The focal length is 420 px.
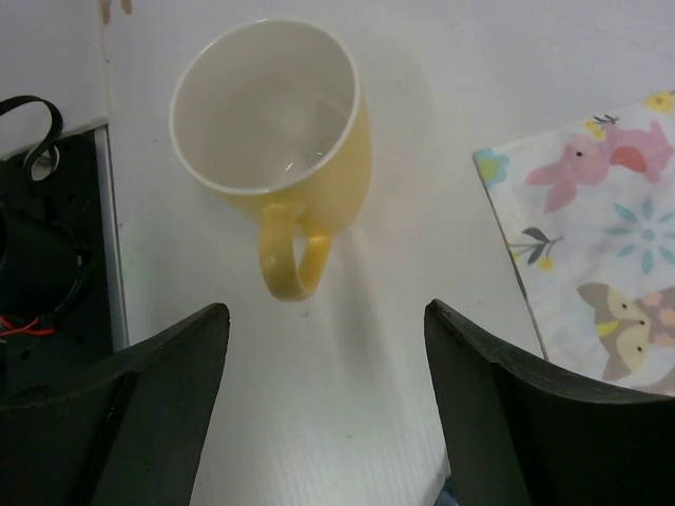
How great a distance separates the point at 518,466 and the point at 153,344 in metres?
0.085

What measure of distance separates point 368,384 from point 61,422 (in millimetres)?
184

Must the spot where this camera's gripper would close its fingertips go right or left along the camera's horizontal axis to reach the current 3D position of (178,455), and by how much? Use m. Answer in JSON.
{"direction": "left", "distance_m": 0.035}

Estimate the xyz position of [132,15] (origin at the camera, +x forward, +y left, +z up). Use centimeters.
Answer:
(33.3, 16.7, 19.5)

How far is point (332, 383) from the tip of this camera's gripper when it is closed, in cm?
9.9

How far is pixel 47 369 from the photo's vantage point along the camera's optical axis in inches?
10.22

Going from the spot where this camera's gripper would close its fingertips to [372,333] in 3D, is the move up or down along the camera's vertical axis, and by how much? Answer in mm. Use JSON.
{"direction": "down", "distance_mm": 24}

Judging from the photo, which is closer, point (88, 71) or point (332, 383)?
point (332, 383)

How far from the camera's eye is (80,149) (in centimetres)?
29.9

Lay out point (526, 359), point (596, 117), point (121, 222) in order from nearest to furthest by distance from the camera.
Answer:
point (526, 359) < point (596, 117) < point (121, 222)

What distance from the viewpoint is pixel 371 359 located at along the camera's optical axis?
232 millimetres

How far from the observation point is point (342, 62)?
0.174 meters

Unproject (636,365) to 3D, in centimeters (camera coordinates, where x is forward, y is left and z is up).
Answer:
(20.5, -14.8, -5.4)

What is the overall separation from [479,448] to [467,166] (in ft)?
0.619

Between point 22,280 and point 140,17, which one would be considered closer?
point 22,280

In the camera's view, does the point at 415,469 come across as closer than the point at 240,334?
Yes

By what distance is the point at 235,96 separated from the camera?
0.626ft

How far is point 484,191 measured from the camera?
24.2 centimetres

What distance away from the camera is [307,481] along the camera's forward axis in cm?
22.3

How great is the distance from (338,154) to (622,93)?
0.625ft

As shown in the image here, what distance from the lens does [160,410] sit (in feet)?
0.305

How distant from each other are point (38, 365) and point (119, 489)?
0.240 meters

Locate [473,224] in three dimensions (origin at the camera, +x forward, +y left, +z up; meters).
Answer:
(0.239, -0.076, 0.018)

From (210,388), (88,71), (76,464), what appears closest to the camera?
(76,464)

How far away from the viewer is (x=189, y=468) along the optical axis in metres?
0.110

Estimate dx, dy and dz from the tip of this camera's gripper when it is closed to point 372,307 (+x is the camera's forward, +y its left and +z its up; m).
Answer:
(0.090, -0.024, -0.010)

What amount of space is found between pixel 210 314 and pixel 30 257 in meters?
0.159
